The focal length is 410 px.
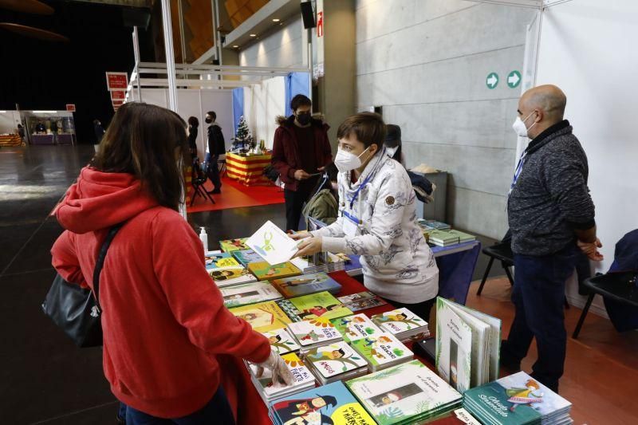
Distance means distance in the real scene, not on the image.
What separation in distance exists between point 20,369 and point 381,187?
2.63 meters

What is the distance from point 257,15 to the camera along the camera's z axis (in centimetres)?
1030

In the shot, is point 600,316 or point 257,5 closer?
point 600,316

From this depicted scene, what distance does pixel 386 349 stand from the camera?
4.24ft

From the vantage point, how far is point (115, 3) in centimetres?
1180

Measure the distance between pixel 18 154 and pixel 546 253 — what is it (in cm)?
2189

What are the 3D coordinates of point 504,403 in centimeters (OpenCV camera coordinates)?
(46, 48, 101)

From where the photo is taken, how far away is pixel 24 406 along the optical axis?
89.8 inches

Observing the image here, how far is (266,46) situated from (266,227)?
10.9m

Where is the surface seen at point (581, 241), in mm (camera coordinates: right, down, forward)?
(1264, 138, 1959)

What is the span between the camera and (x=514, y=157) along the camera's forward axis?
15.4ft

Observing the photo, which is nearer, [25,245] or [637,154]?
[637,154]

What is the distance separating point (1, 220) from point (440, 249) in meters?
7.20

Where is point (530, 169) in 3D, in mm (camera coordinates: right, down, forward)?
(1009, -205, 1941)

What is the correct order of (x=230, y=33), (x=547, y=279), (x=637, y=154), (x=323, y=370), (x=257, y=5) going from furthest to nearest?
(x=230, y=33) → (x=257, y=5) → (x=637, y=154) → (x=547, y=279) → (x=323, y=370)

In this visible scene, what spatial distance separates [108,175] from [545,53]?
3.44 meters

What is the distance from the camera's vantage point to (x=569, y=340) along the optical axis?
2.82 metres

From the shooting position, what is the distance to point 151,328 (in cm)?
94

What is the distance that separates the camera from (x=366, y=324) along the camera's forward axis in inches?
57.1

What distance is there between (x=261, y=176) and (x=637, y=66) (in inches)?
300

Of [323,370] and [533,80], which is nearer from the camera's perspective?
[323,370]

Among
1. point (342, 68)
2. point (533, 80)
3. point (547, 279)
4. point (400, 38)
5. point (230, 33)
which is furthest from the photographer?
point (230, 33)

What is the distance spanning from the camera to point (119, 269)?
89 centimetres
